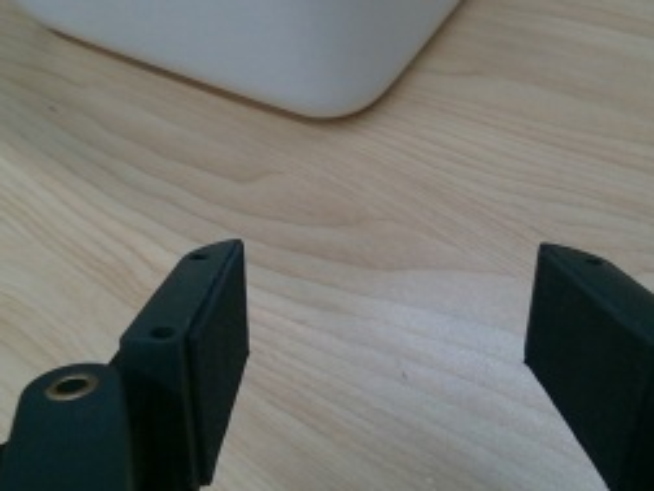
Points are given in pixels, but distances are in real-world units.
- Based on this photo, what's the distance between the point at x=538, y=24 and the point at x=79, y=216?
- My estimate is 9.4 inches.
- As seen in the photo, which lies farther from the camera: the point at x=496, y=193 or the point at x=538, y=24?
- My answer is the point at x=538, y=24.
- What's the distance from my viewpoint to the point at x=330, y=414?
- Depth: 7.2 inches.
- Say whether the point at x=600, y=27 is located less than 20 inches from the camera that shot this. True or false?
- True
